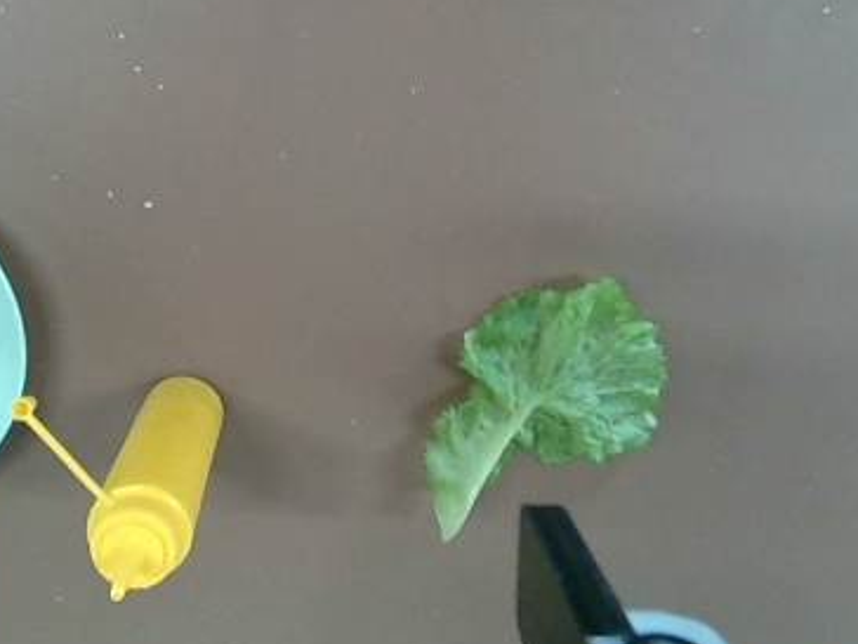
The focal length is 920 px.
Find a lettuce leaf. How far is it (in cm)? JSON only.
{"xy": [566, 364], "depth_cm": 52.0}
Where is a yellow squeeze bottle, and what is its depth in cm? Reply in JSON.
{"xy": [142, 520], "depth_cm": 39.3}
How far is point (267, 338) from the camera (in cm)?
53.5
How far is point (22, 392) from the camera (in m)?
0.54
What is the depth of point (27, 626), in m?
0.57
